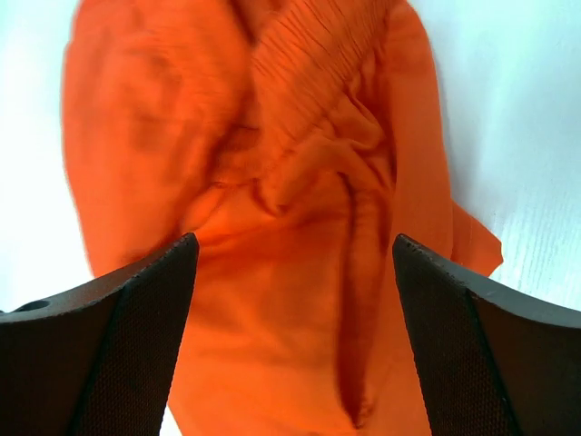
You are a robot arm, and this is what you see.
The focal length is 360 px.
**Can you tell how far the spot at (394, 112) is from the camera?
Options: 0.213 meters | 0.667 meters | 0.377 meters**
0.213 meters

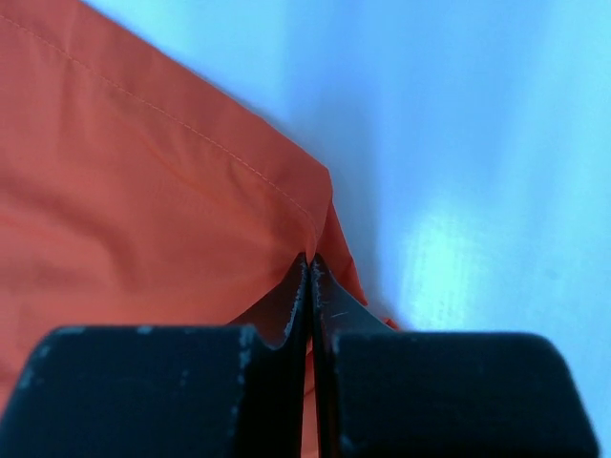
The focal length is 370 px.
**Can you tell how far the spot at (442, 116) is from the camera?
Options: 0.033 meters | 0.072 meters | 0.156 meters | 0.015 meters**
0.156 meters

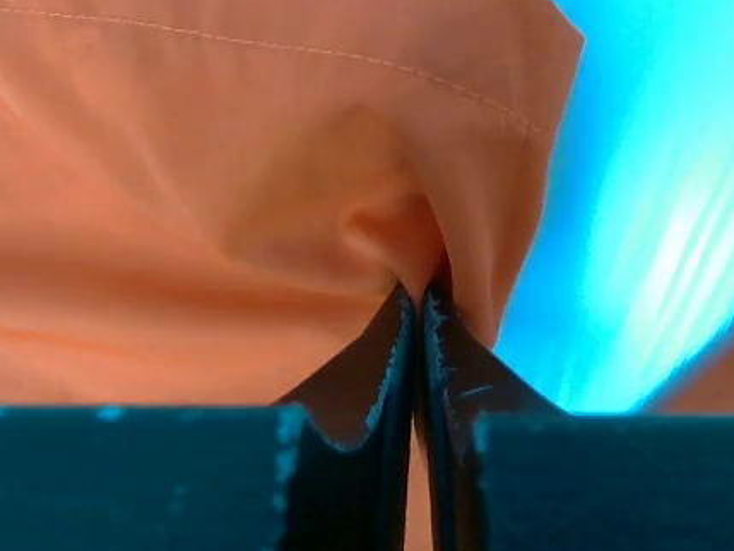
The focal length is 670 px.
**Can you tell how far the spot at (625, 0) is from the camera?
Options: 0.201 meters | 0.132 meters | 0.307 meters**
0.132 meters

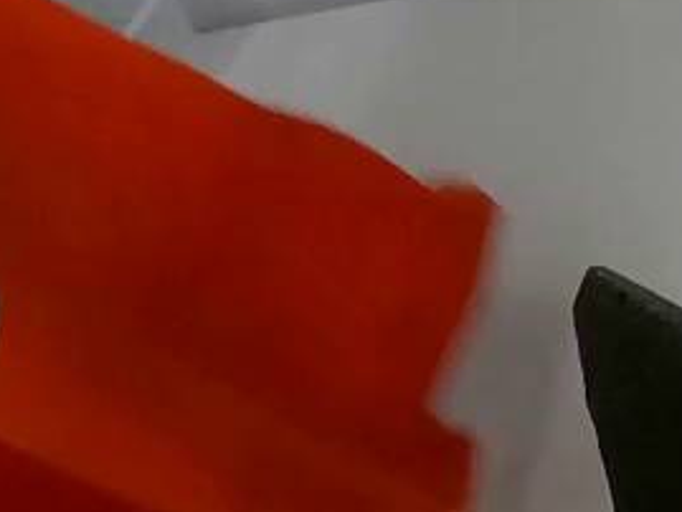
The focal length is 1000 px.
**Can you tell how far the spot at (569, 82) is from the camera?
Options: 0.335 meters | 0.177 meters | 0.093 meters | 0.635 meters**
0.635 meters

